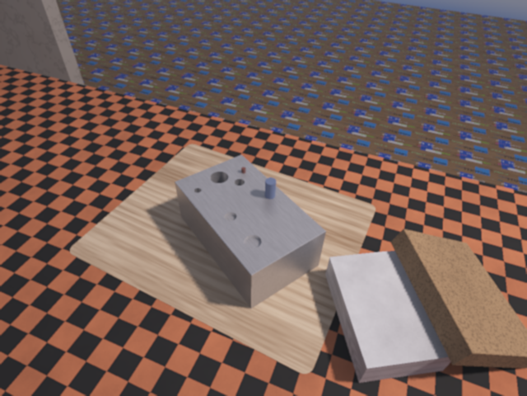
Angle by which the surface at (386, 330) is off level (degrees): 0
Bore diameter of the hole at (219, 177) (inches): 0.9
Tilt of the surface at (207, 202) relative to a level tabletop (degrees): 0
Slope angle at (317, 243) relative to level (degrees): 90
